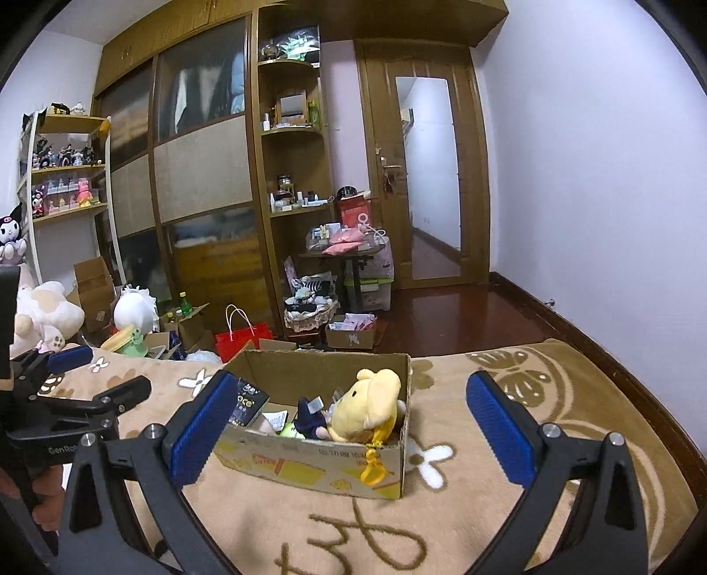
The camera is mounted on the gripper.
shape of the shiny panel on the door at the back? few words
Tall, narrow rectangle
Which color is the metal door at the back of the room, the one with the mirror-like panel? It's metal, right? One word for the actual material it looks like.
Wood
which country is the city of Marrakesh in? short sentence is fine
Marrakesh is in Morocco.
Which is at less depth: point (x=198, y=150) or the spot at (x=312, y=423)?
spot at (x=312, y=423)
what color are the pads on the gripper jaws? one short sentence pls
The gripper pads are blue.
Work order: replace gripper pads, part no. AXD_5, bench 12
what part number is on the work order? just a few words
Part no. AXD_5
